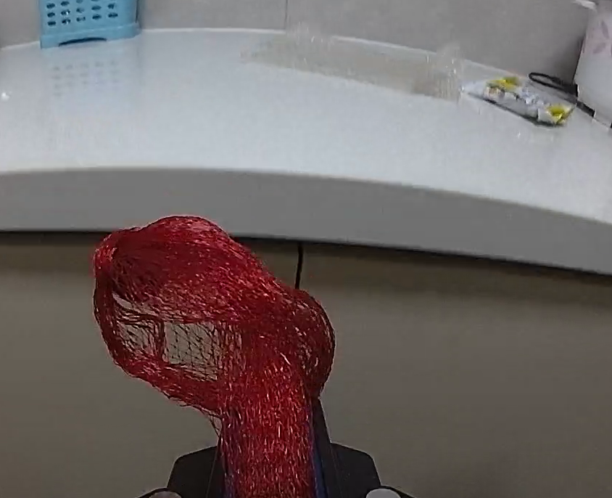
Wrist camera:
Q1. At what distance from the camera does pixel <489, 178> appear?
a) 48 centimeters
b) 25 centimeters
A1. b) 25 centimeters

Q2. Between pixel <100, 374> and pixel <96, 45>, which is further from where the shot was taken?
a) pixel <96, 45>
b) pixel <100, 374>
A2. a) pixel <96, 45>

Q3. From where this photo was taken, how far away is pixel <385, 186>?
a) 22 centimeters
b) 8 centimeters
c) 13 centimeters
A3. a) 22 centimeters

Q4. Between pixel <169, 162> and pixel <54, 85>, how much farther out is the latter?
a) 7 centimeters
b) 4 centimeters
c) 14 centimeters
d) 25 centimeters
A4. c) 14 centimeters

Q5. Work out how far pixel <8, 293> is from the camera's viewpoint.
a) 13 centimeters
b) 27 centimeters
A5. b) 27 centimeters

Q6. How distant is pixel <385, 186> from pixel <8, 293>?
a) 15 centimeters
b) 26 centimeters
A6. b) 26 centimeters

